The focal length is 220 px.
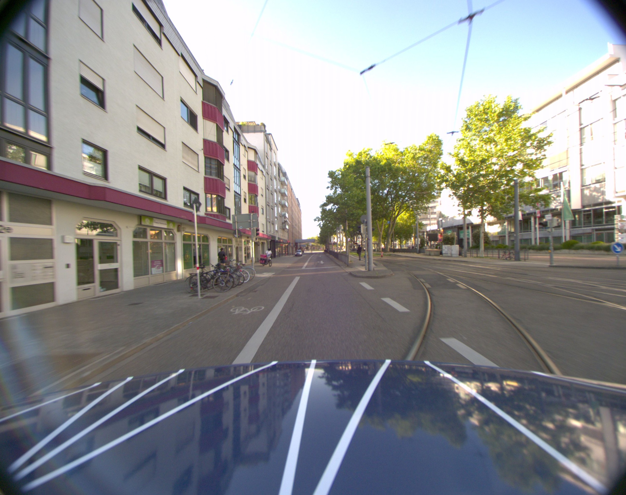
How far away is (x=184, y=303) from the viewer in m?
7.31

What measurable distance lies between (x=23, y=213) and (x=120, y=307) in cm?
355

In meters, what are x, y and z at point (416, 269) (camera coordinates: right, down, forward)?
(8.23, 1.57, 17.61)

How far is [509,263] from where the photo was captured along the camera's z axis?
19111 millimetres

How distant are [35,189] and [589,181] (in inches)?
2235

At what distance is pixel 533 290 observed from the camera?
864 cm

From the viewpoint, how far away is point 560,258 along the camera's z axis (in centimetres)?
2825

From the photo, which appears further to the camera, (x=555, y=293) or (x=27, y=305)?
(x=555, y=293)

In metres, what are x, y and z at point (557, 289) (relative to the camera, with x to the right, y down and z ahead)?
(9.60, 1.57, 8.66)

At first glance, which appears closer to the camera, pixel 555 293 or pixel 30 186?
pixel 30 186

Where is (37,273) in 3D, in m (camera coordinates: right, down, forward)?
(-8.07, 0.68, 6.42)

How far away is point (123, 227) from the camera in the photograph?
9.34m

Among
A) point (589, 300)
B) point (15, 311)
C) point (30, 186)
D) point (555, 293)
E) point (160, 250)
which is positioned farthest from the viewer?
point (160, 250)

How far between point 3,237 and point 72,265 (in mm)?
1806

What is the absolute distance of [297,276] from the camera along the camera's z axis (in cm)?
1453

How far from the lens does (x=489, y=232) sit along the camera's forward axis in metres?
51.6

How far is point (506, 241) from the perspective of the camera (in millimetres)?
48090

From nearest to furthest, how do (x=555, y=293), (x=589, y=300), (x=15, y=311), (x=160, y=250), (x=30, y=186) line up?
(x=30, y=186) < (x=15, y=311) < (x=589, y=300) < (x=555, y=293) < (x=160, y=250)

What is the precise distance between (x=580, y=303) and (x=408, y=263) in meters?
17.7

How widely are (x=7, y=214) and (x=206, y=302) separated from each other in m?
5.50

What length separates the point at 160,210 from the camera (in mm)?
9810

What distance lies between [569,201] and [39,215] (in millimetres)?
56115

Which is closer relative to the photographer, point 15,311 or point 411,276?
point 15,311
